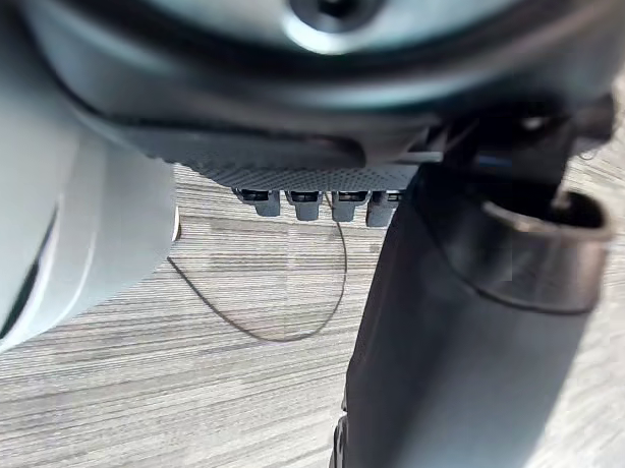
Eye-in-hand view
(1) Find the distance between point (331,50) and the camera. Measure in cm. Return JSON.
Solution: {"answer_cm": 4.3}
(2) what's the real distance point (135,148) to point (36,197)
Measure in cm. Return JSON.
Solution: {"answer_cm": 4.4}
(3) What is the distance between the camera and point (217,346) in cm? Return JSON.
Solution: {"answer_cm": 60.5}
(4) Tell me the distance from the viewpoint to point (135,148). Measure in cm. Return JSON.
Solution: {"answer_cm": 6.7}
